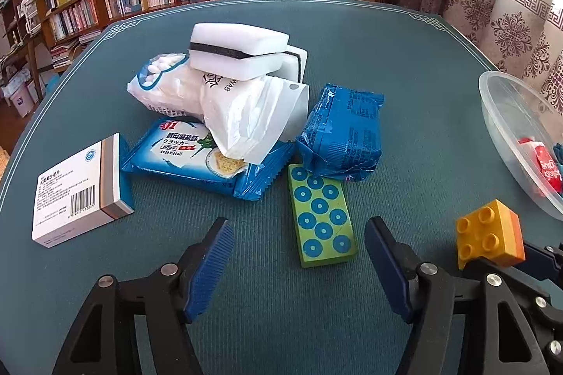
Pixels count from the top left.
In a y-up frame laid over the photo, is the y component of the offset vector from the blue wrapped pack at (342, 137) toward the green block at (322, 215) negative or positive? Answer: Negative
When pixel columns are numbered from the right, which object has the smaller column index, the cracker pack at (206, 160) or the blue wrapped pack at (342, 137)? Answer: The blue wrapped pack
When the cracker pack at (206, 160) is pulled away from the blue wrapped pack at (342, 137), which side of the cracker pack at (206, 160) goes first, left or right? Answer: Left
